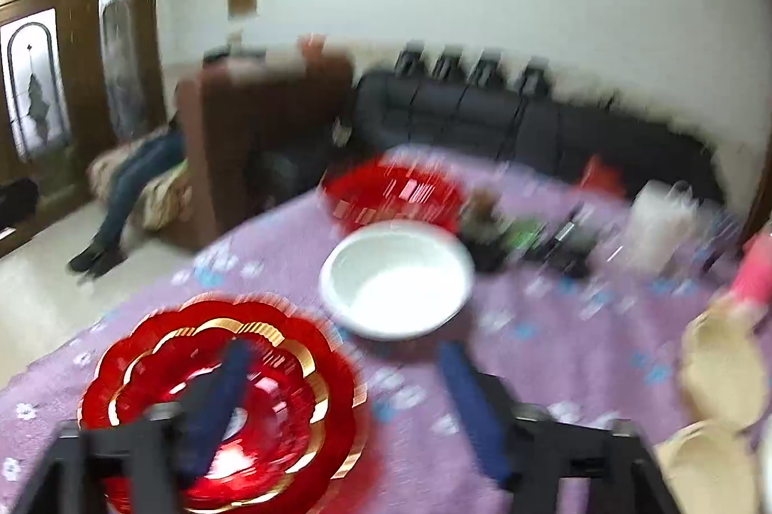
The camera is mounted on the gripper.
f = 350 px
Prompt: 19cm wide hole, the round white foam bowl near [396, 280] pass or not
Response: yep

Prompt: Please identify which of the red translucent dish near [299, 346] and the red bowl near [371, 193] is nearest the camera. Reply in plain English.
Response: Checking the red translucent dish near [299, 346] against the red bowl near [371, 193], the one with less depth is the red translucent dish.

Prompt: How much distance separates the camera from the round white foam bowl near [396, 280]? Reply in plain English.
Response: Measured from the camera, the round white foam bowl near [396, 280] is 34.3cm away.

